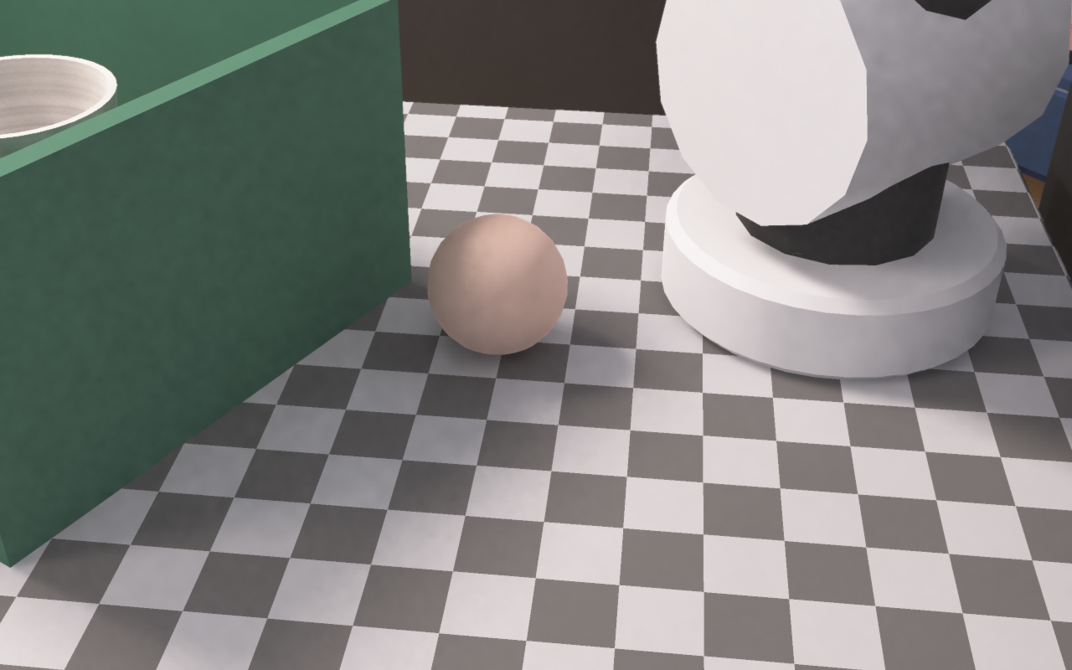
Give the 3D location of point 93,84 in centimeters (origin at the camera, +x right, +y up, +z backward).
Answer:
(-17.5, 9.9, -50.9)

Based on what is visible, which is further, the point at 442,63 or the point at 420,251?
the point at 442,63

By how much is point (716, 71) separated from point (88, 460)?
249 millimetres

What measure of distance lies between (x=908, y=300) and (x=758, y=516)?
0.104 meters

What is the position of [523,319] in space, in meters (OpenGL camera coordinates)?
(-0.005, 0.006, -0.459)

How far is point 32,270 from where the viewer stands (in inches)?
14.27

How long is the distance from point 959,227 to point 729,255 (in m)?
0.095

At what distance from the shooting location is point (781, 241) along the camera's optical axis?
0.482m

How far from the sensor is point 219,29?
510 mm

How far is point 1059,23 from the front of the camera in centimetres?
45.6

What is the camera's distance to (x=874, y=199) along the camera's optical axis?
0.462m

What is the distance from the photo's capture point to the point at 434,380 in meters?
0.473

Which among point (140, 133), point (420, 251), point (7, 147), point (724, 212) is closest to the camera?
point (140, 133)

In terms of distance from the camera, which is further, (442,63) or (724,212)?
(442,63)

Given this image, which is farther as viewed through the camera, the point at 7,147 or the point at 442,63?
the point at 442,63

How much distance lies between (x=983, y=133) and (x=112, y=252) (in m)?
0.300

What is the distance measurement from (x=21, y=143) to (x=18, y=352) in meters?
0.119

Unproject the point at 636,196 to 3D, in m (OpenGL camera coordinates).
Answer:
(0.046, 0.064, -0.596)

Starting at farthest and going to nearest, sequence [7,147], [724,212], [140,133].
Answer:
[724,212]
[7,147]
[140,133]

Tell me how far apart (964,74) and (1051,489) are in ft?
0.463

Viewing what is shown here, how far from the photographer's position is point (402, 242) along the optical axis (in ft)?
1.694

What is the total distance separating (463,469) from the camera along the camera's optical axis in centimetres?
43.1

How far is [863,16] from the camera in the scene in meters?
0.405
